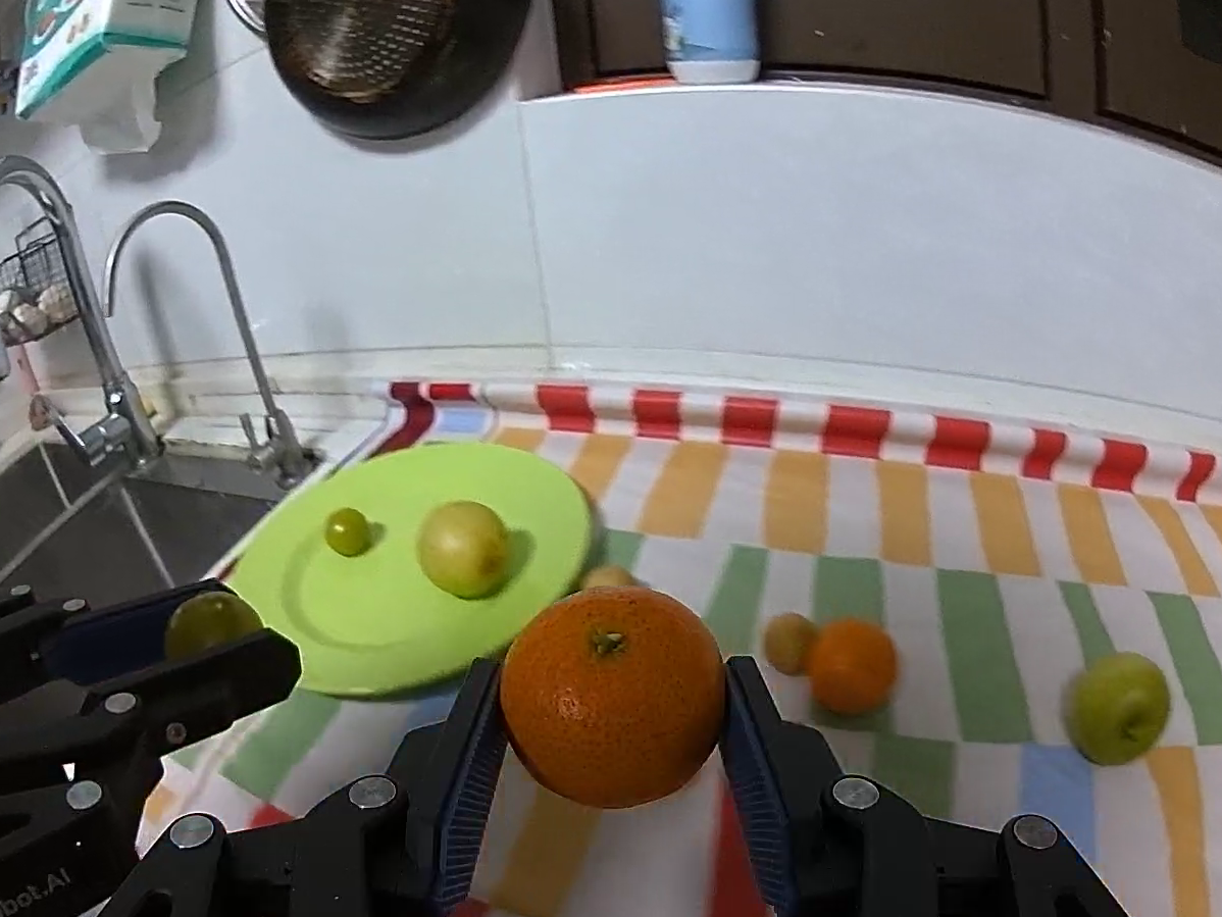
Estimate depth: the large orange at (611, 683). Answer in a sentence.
It's about 9.8 centimeters away.
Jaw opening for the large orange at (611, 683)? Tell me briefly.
Probably around 3.9 centimeters.
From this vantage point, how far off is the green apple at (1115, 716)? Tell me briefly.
Estimated at 18.5 centimeters.
